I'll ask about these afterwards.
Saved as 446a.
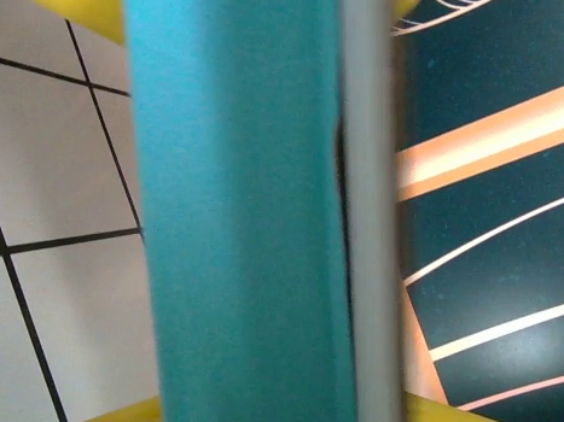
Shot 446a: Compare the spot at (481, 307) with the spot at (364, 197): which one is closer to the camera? the spot at (364, 197)
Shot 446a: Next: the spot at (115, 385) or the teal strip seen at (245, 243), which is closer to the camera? the teal strip seen at (245, 243)
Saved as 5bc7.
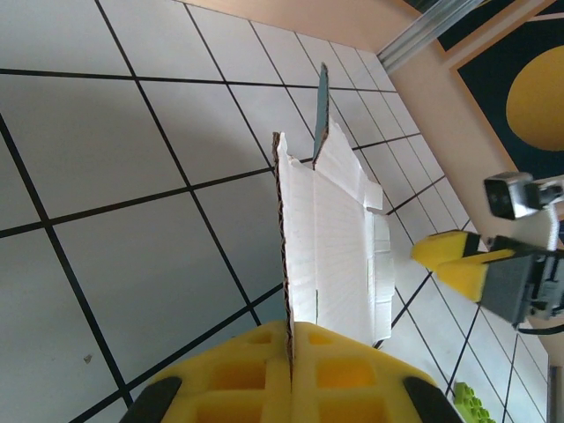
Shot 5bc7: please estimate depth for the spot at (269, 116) 37.7 centimetres
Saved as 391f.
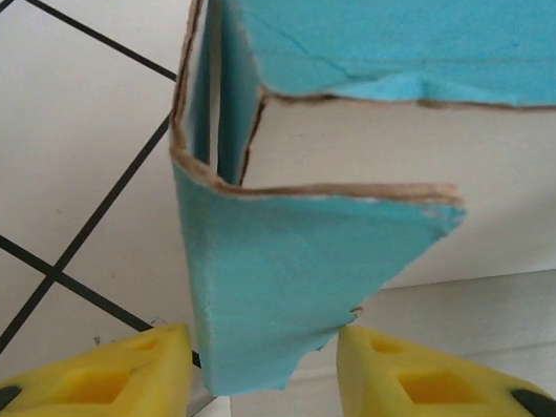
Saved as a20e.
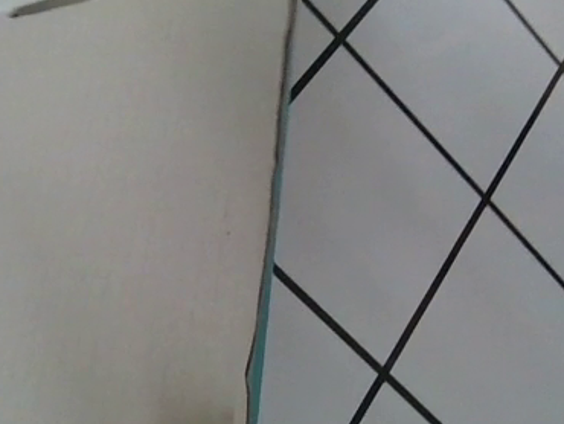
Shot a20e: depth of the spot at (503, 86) 31.1 centimetres
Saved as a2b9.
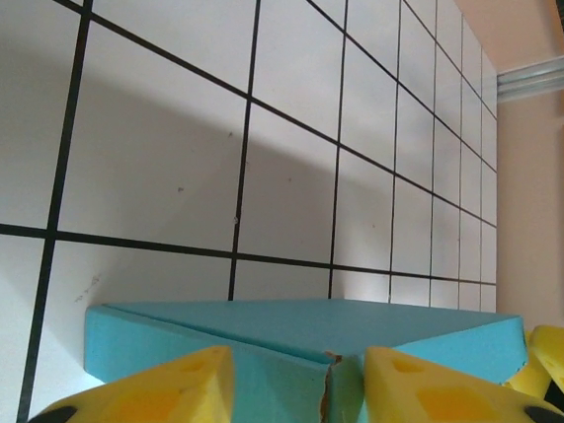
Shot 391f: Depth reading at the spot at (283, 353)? 9.8 centimetres
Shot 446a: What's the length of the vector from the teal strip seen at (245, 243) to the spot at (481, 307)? 42.0 centimetres
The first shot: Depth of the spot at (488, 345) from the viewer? 42.3 centimetres
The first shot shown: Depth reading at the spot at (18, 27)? 26.5 centimetres
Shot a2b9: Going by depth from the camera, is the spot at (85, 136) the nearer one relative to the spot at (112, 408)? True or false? false
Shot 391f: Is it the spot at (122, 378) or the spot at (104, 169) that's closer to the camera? the spot at (122, 378)
